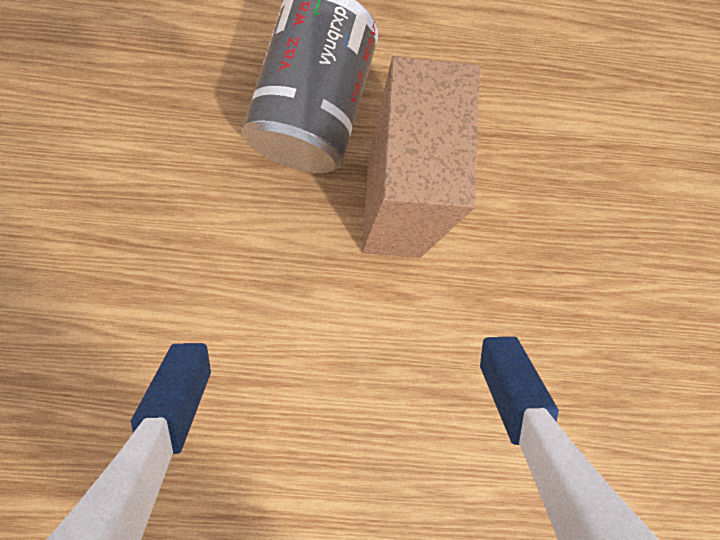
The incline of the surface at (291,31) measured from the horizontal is 30°.
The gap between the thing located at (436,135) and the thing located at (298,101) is 1.7 cm.
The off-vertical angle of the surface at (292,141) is 1°.
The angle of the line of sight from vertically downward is 9°.
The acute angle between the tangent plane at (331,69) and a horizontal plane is 24°.
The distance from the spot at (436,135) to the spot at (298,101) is 11.8 cm.
